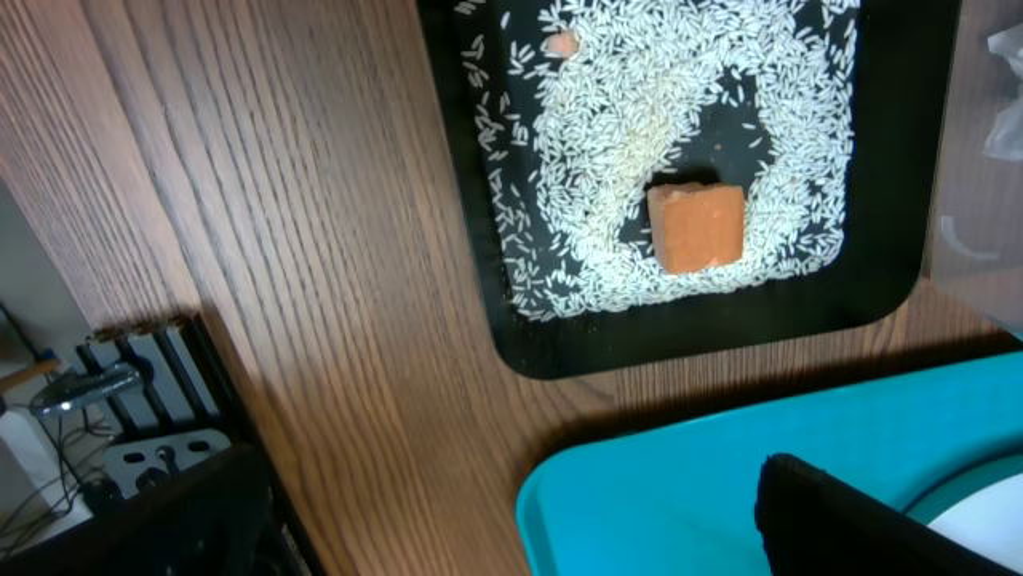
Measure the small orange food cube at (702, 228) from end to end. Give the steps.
Real span ≈ 4.0 cm
Endpoints: (651, 228), (744, 228)
Apparent span = 744 − 651 = 93 px
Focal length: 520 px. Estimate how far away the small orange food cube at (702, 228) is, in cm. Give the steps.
Distance = focal length × real span / apparent span = 520 × 4.0 / 93 = 22.4 cm
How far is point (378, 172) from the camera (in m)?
0.235
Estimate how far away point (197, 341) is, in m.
0.259
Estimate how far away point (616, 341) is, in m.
0.262
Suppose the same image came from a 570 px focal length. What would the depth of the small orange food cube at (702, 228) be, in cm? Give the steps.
Distance = focal length × real span / apparent span = 570 × 4.0 / 93 = 24.5 cm
